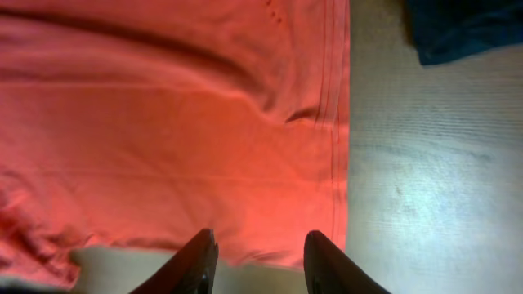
axial distance tip to the black garment @ column 462, row 27 = 3.9 inches
required lateral move for the black garment @ column 462, row 27 = right
required gripper move to reach the T-shirt @ column 175, row 98 = left by 3.2 inches, up by 0.3 inches, forward by 7.0 inches
